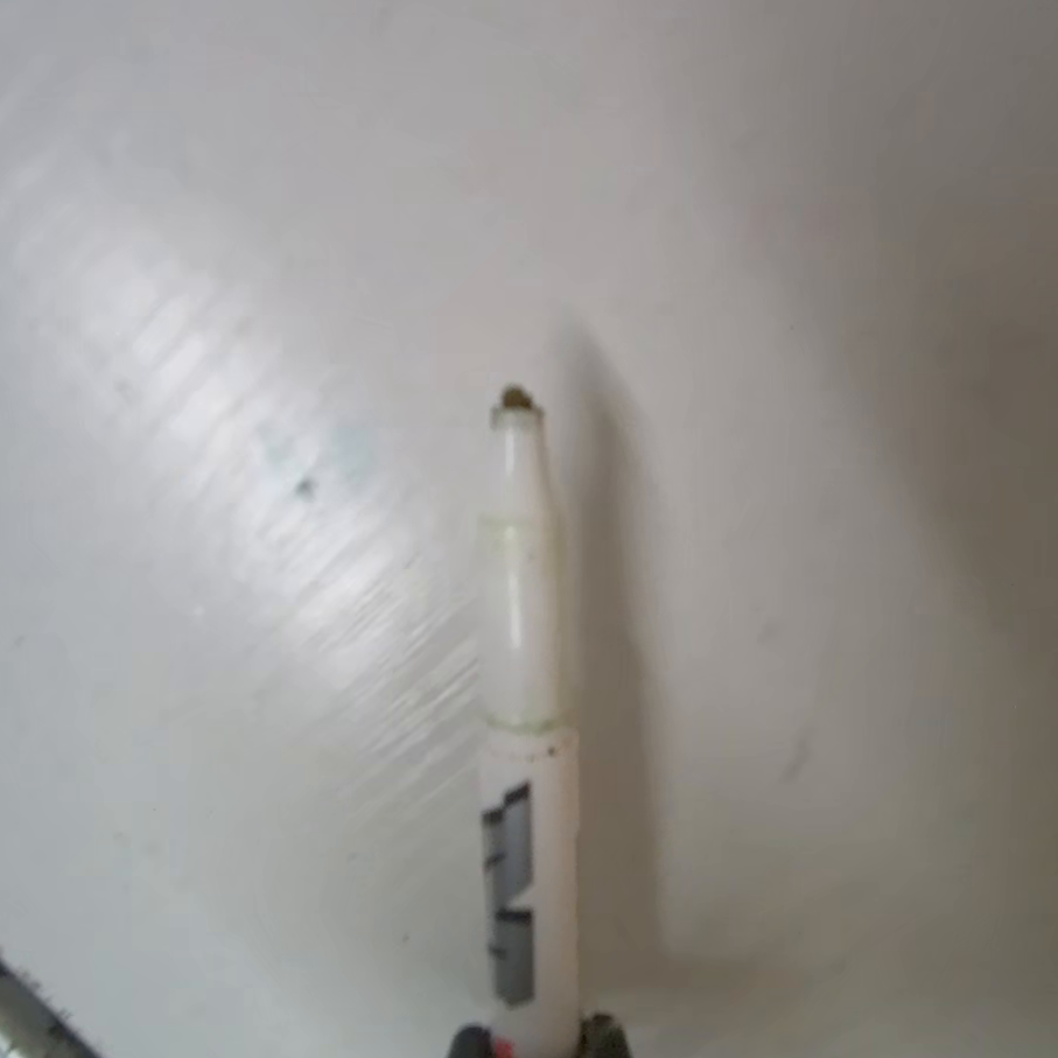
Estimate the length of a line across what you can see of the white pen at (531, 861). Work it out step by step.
Actual size ~ 1.0 cm
Endpoints: (483, 863), (575, 861)
Size in pixels = sqrt((575 - 483)**2 + (863 - 861)**2) = 92 px
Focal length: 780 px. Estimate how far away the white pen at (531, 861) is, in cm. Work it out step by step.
Depth = focal length * actual size / size in pixels = 780 * 1.0 / 92 = 8.5 cm
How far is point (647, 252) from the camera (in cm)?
8.1
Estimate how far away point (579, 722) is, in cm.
9.5
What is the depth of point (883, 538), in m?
0.088
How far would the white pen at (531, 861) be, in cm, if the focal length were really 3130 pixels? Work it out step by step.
Depth = focal length * actual size / size in pixels = 3130 * 1.0 / 92 = 34.0 cm
